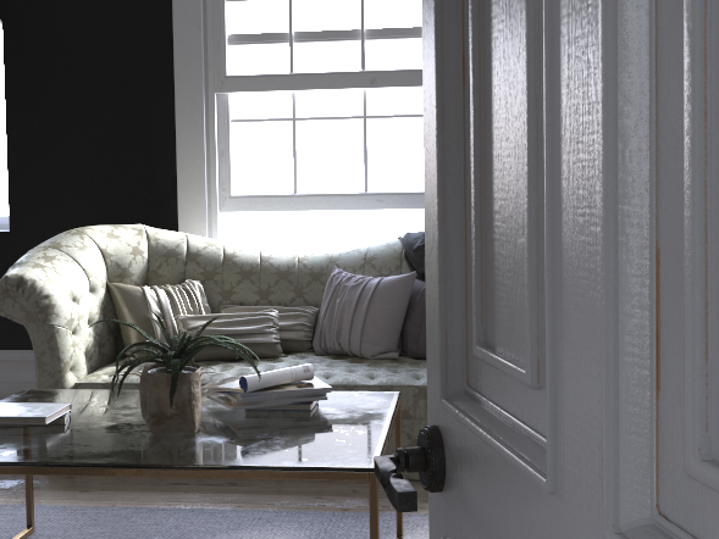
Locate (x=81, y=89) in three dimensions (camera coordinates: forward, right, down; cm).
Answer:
(664, -173, -112)

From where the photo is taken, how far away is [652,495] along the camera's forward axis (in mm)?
751

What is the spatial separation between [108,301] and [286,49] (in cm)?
189

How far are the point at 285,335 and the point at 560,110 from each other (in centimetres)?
487

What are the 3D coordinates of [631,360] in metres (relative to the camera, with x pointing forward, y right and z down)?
(0.76, 0.19, 0.06)

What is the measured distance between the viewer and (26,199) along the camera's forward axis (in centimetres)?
673

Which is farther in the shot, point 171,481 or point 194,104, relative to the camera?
point 194,104

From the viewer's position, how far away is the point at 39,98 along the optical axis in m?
6.66

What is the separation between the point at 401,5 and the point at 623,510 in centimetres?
582

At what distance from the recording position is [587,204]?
805 mm

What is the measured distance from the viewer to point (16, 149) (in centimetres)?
670

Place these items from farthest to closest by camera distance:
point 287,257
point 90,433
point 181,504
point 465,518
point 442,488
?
point 287,257
point 181,504
point 90,433
point 442,488
point 465,518

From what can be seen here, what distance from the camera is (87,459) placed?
3029 mm

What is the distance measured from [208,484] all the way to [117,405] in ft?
3.86

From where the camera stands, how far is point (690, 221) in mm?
670

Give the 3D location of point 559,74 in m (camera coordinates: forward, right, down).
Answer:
(0.85, 0.16, -0.15)

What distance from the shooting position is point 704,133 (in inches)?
26.0

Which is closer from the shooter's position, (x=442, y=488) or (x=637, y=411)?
(x=637, y=411)

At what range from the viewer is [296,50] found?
6.41m

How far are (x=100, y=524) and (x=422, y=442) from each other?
3248 millimetres

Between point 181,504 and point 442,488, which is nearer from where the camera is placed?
point 442,488

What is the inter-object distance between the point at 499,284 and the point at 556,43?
1.02ft

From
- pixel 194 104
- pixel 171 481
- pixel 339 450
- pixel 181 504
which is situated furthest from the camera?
pixel 194 104
